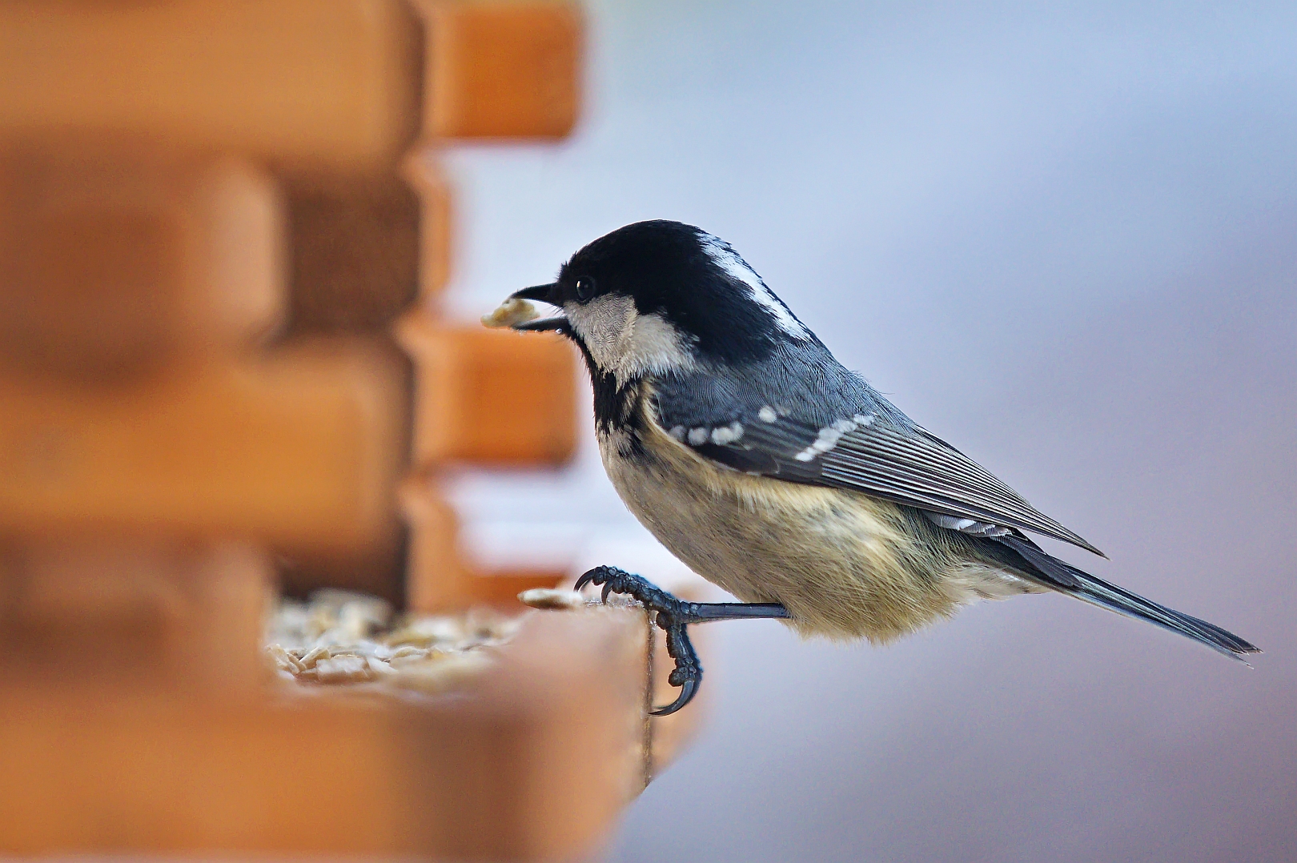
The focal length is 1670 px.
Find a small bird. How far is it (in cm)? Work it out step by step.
Pixel: (785, 459)
Opposite edges: (525, 288), (1236, 657)
Size in pixels = √((1236 - 525)² + (657 - 288)²) = 801 px
True size ≈ 10.5 cm
Distance from the camera = focal length · true size / size in pixels = 1670 · 10.5 / 801 = 21.9 cm
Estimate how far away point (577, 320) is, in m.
0.221
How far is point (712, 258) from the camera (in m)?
0.220
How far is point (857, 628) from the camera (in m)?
0.222
